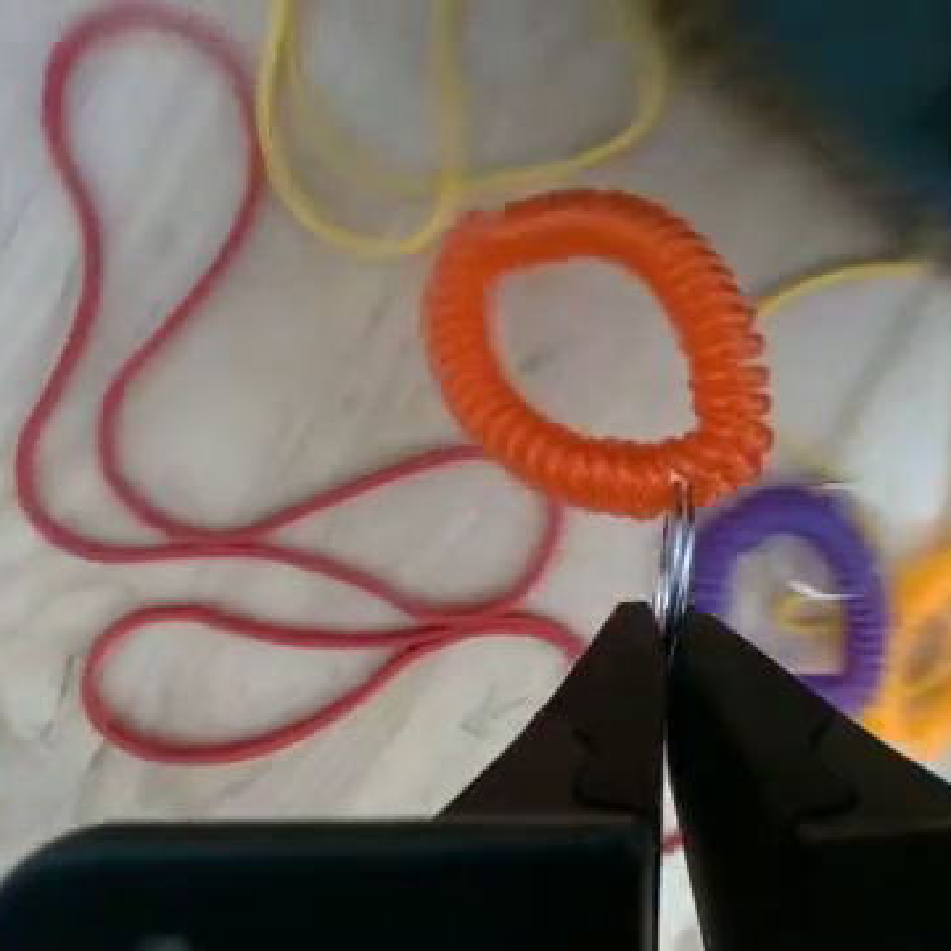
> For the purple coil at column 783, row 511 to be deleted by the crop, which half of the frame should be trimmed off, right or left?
right
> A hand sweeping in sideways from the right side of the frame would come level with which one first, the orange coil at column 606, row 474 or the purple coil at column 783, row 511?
the purple coil
